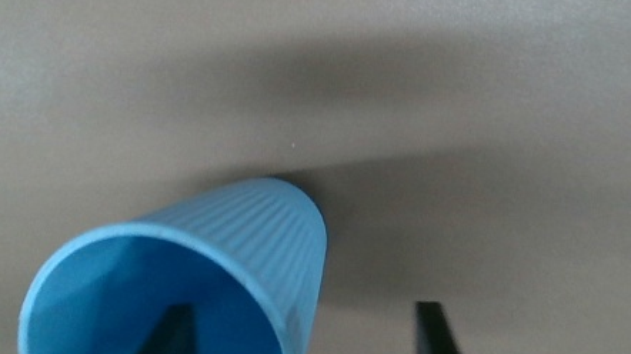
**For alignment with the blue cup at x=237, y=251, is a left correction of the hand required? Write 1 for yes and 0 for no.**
1

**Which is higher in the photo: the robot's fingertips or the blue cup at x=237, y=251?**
the blue cup at x=237, y=251

